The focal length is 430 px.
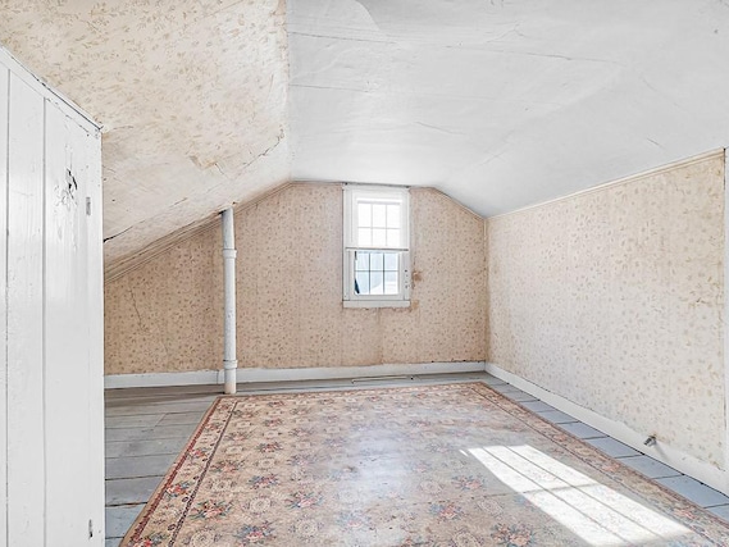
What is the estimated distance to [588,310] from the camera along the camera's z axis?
333 centimetres

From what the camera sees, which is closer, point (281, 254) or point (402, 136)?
point (402, 136)

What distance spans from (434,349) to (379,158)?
2419 mm

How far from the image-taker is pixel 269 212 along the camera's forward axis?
15.5 feet

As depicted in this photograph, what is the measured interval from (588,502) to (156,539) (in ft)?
6.91

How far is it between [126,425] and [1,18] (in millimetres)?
3123

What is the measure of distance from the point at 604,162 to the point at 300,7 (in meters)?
2.24

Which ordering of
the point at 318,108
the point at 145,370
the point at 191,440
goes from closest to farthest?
the point at 318,108 → the point at 191,440 → the point at 145,370

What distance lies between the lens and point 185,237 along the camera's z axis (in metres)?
4.51

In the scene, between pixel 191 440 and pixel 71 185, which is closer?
pixel 71 185

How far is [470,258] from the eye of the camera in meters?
5.15

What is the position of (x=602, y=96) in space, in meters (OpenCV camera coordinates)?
(1.27, -0.94, 2.25)

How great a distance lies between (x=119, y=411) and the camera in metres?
3.69

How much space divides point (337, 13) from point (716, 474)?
9.83 feet

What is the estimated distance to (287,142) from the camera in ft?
10.6

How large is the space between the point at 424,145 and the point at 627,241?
63.9 inches

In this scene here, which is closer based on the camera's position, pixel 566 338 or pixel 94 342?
pixel 94 342

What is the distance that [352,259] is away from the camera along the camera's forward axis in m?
4.88

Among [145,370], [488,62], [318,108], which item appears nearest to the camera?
[488,62]

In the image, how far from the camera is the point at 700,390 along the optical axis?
2.40 meters

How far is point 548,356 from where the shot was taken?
3.86 meters

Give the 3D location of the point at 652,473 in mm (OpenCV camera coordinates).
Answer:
(1704, 1181, 2492)

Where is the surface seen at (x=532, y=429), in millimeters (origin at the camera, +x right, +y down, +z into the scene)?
(1275, 1186, 3213)
